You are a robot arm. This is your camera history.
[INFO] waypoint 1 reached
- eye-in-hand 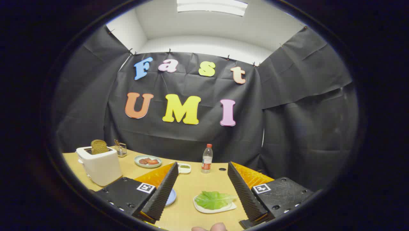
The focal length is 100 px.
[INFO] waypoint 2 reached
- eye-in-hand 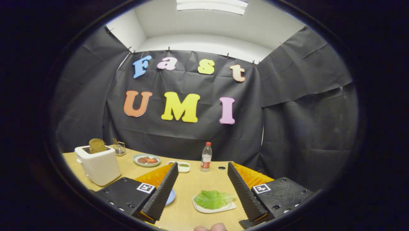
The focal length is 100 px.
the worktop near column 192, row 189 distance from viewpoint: 35.0 cm
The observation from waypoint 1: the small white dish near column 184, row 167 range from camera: 59.5 cm
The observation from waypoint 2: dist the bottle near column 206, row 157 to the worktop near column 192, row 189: 26.1 cm
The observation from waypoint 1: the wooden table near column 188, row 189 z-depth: 35.7 cm
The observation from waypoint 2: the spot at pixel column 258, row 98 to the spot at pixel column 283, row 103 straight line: 34.3 cm
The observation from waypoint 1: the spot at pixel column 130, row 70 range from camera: 86.3 cm
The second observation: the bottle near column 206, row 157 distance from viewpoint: 58.4 cm
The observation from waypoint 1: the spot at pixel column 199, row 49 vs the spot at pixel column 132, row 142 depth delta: 31.2 cm
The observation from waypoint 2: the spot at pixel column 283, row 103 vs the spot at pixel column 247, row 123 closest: the spot at pixel column 283, row 103
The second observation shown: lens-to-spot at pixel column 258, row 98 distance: 104.2 cm
